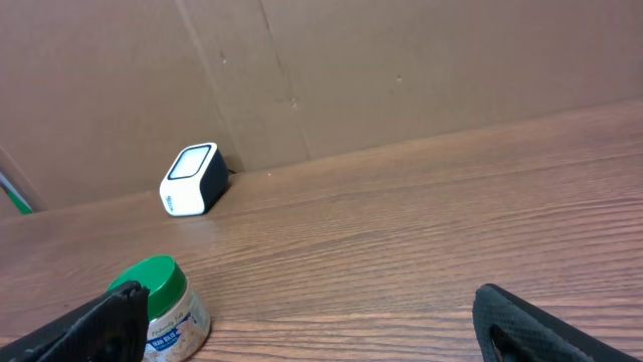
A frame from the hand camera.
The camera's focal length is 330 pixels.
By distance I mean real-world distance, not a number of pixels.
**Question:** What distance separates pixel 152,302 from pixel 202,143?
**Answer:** ~46.1 cm

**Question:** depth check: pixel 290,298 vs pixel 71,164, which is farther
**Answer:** Pixel 71,164

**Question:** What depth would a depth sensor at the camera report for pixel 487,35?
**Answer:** ~50.0 cm

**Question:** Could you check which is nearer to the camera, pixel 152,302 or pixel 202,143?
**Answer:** Pixel 152,302

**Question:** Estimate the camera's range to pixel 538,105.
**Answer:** ~53.8 cm

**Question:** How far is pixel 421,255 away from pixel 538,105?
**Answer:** ~38.2 cm

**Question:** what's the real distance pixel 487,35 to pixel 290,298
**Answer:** ~48.0 cm

